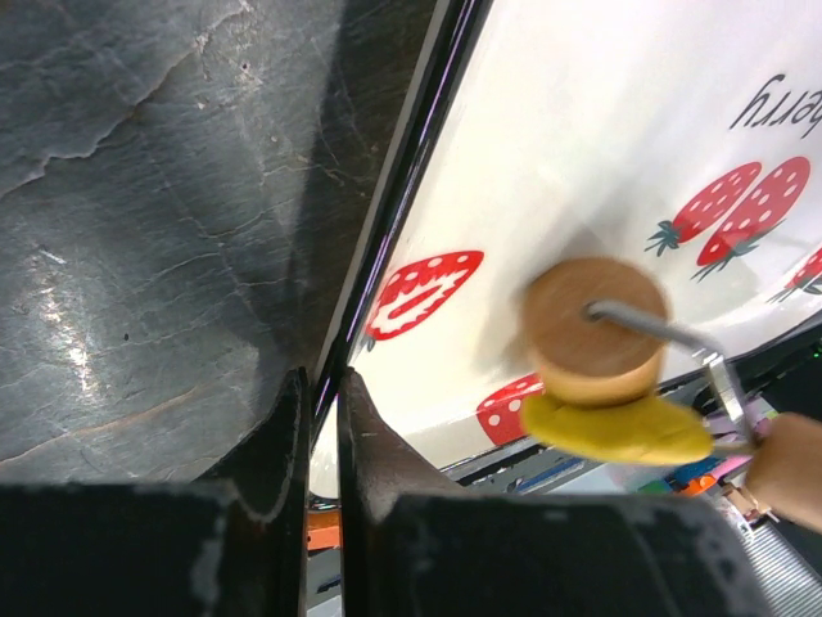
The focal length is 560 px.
Looking down the gripper's axis, the fingertips are behind the strawberry-print tray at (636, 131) by 46 millimeters.
Relative to my fingers, the roller at (599, 330) is on my right.
Looking through the camera, the roller at (599, 330) is about 167 millimeters away.
